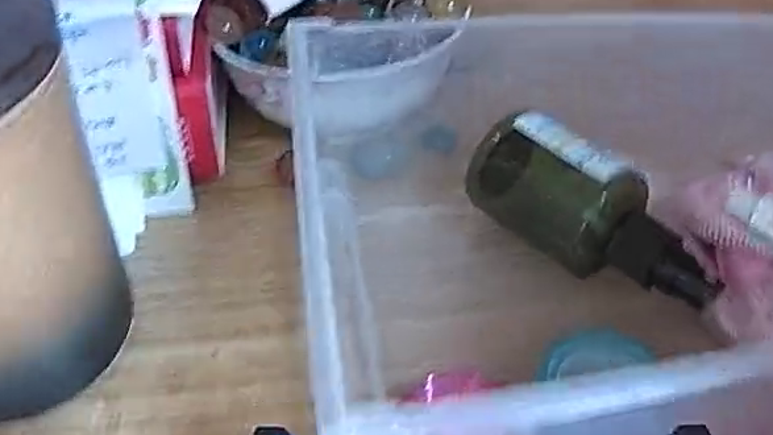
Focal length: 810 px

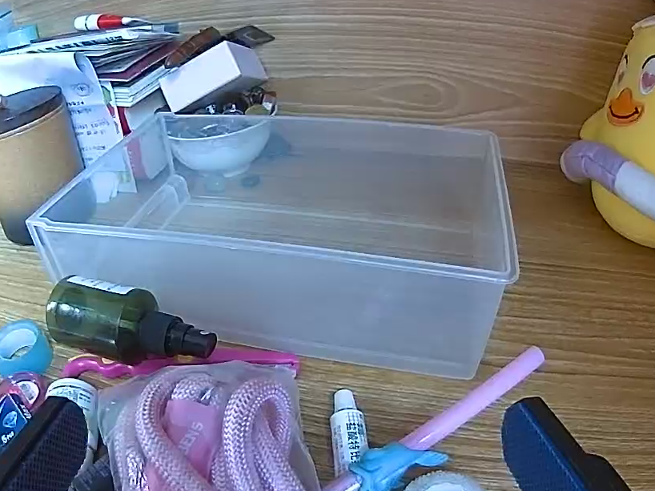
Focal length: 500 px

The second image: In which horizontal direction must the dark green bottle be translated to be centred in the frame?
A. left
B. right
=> B
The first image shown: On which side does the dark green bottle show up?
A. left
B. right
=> B
